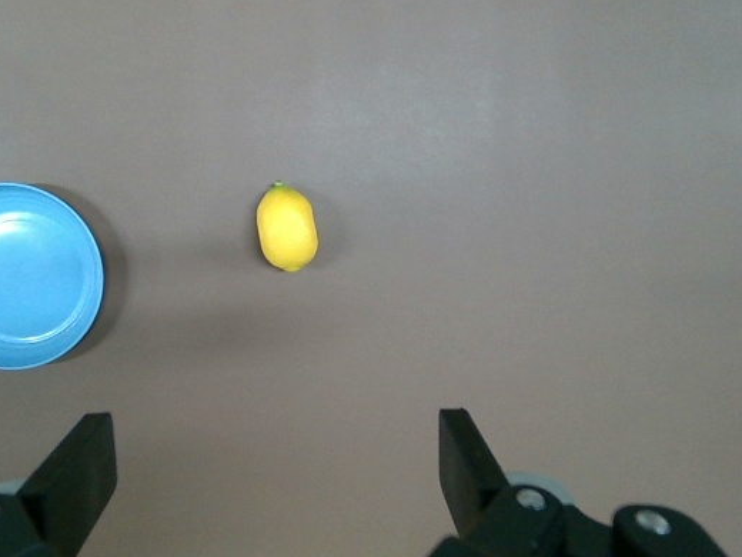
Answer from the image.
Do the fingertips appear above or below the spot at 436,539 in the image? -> above
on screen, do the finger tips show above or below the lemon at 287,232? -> below
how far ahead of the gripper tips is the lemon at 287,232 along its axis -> 0.383 m
